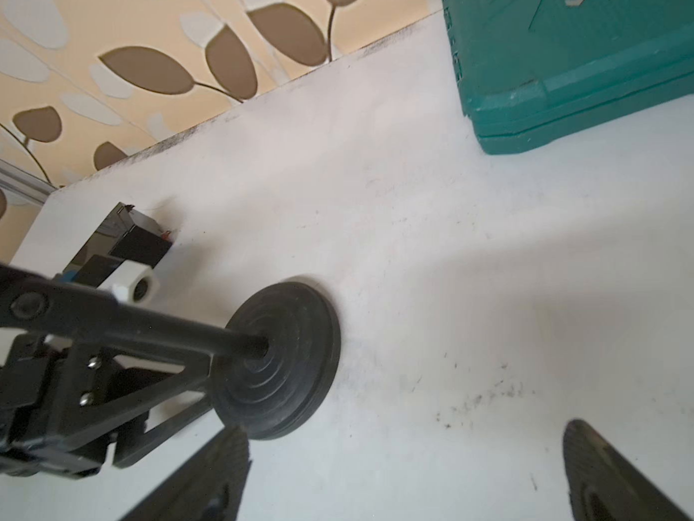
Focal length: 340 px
Could you check if point (x=538, y=236) is closer to the camera than 50 centimeters? Answer yes or no.
yes
Looking at this photo, what's the depth of point (x=631, y=430)?
14.9 centimeters
Say the depth of point (x=444, y=179).
27.1 centimeters
I want to know how far point (x=538, y=236) is from point (x=275, y=138).
33.5 centimeters
Guess how far point (x=330, y=116) is from the lens.
39.3 centimeters
What distance is point (x=28, y=401) from the camera at?
23.3 centimeters
